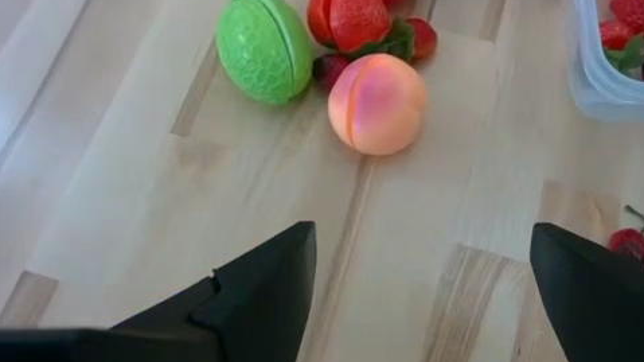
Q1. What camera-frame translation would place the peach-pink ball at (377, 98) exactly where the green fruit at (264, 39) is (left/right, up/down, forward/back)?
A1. left by 6 centimeters, up by 3 centimeters and forward by 1 centimeter

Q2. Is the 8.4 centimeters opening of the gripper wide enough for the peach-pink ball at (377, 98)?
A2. yes

